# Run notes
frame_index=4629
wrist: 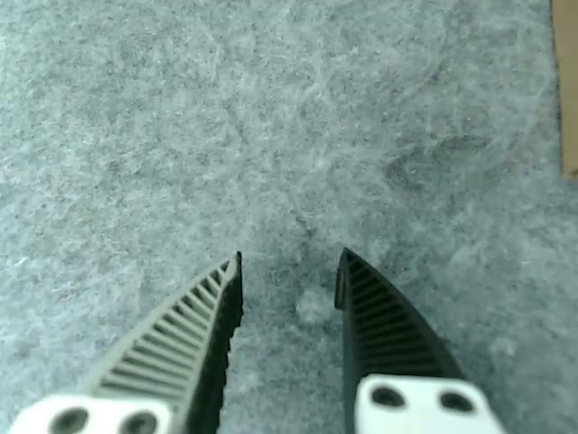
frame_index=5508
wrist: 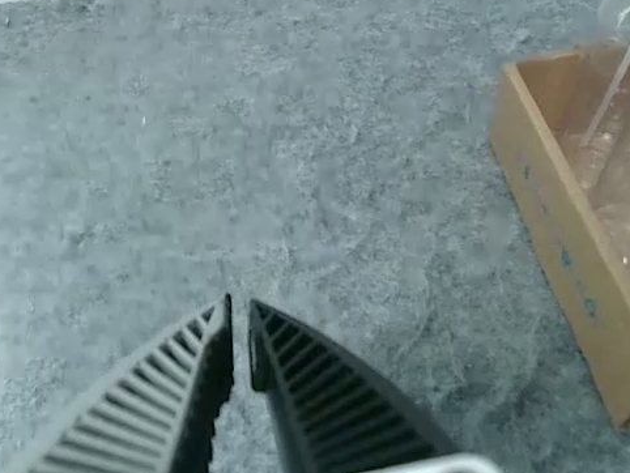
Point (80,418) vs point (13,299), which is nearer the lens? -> point (80,418)
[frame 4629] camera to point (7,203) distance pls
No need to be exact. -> 15 cm
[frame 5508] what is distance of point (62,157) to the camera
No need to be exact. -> 36 cm
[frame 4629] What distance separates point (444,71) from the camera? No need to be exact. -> 15 cm
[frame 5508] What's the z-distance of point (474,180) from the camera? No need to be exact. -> 32 cm
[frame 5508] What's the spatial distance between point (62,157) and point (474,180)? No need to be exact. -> 25 cm
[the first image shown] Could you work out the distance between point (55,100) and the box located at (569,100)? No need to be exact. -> 19 cm
